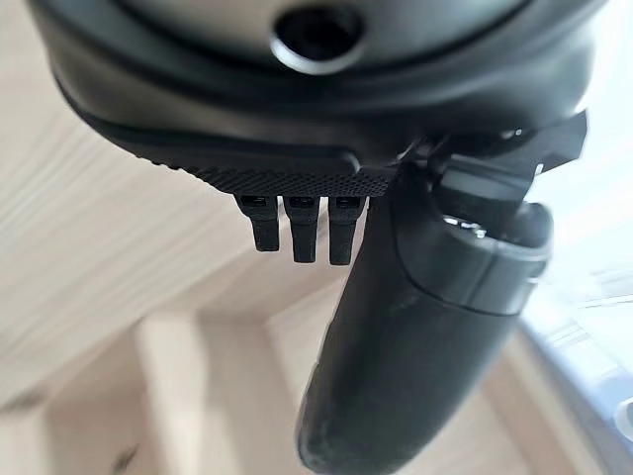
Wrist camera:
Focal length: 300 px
Prompt: What margin of depth does the point at (x=326, y=410) have over the point at (x=191, y=149)? Report lengths in millimetres.
Response: ~36 mm

Prompt: What is the depth value of the point at (x=461, y=389)? Report lengths in millimetres.
Response: ~78 mm

Prompt: Let me know the depth of the point at (x=508, y=66). Report lengths in millimetres.
Response: ~44 mm

Prompt: Can you tell how much farther the camera is from the point at (x=339, y=417) than from the point at (x=410, y=272)? Report lengths in millimetres.
Response: ~23 mm

Prompt: what depth is the point at (x=511, y=133) at
Report lengths in millimetres.
Response: ~57 mm

Prompt: How far apart are the point at (x=511, y=133) and the point at (x=326, y=410) in real space, point to point? Report lengths in millimetres.
Response: ~89 mm

Prompt: what is distance between the point at (x=191, y=149) and the point at (x=339, y=417)
Report lengths in millimetres.
Response: ~83 mm

